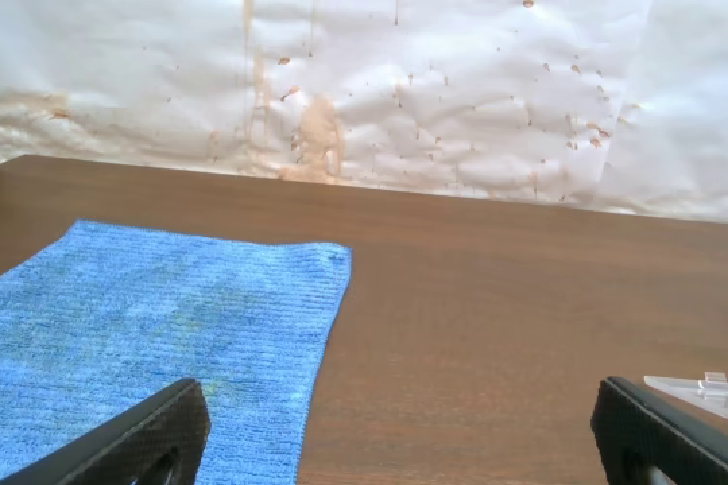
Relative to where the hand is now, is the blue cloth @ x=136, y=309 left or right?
Left.

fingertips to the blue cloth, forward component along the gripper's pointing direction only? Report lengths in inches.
Roughly 8.4 in.

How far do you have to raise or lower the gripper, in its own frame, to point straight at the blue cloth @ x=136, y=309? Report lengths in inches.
Down by 5.3 in.

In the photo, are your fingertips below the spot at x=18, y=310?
Yes.

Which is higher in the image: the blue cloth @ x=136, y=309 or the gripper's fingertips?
The blue cloth @ x=136, y=309.

